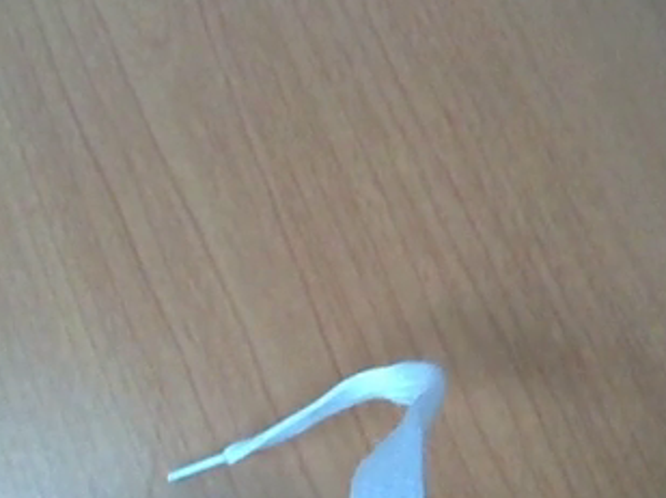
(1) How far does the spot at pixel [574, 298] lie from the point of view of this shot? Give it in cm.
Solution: 21 cm
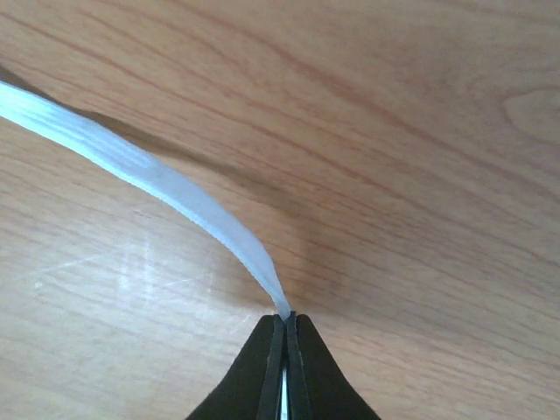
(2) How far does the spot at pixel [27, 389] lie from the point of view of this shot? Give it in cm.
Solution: 13 cm
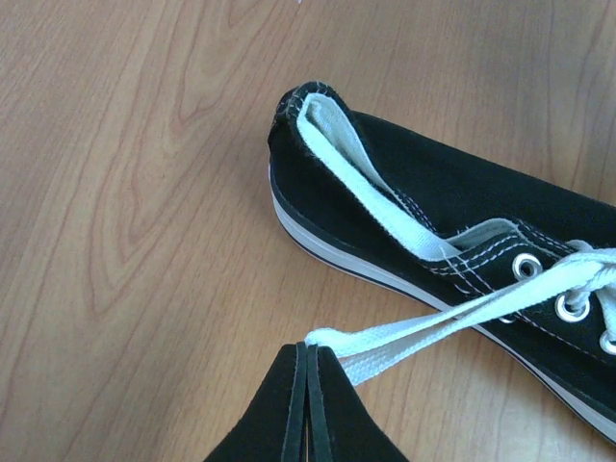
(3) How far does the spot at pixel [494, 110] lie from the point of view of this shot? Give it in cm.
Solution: 20 cm
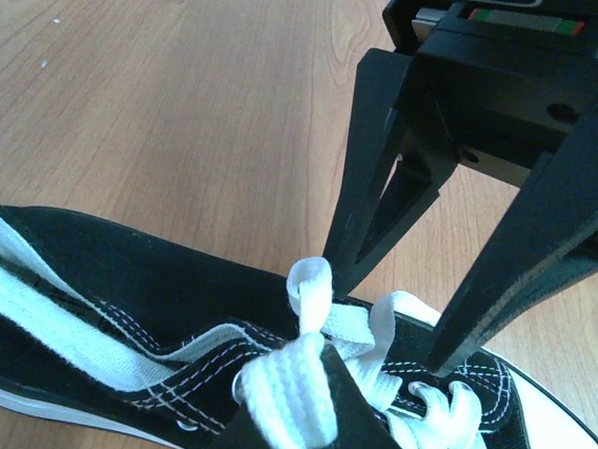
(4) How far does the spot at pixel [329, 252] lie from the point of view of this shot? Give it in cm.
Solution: 13 cm
